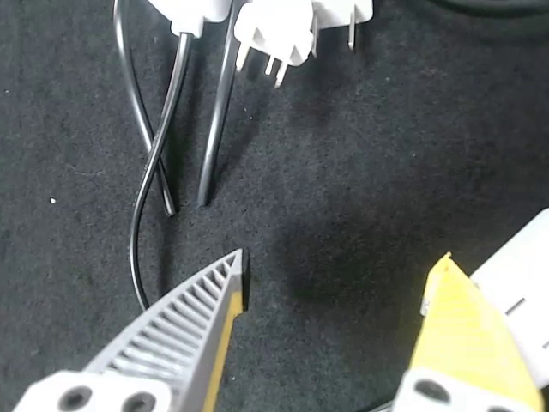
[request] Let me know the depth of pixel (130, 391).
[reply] 2.7 inches
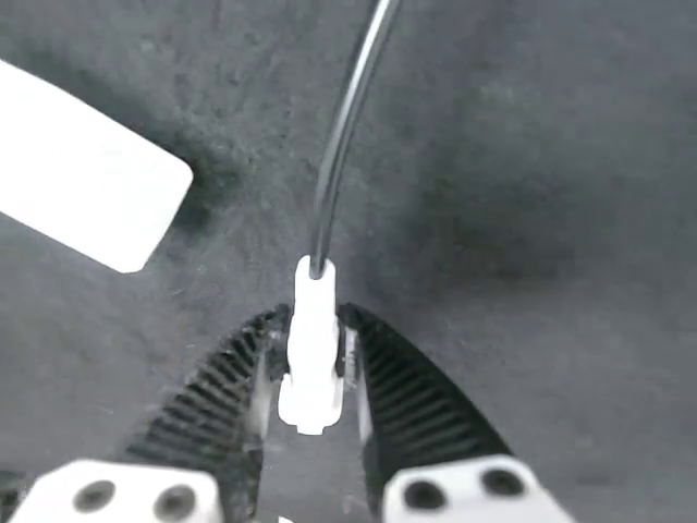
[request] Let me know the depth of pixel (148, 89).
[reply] 4.4 inches
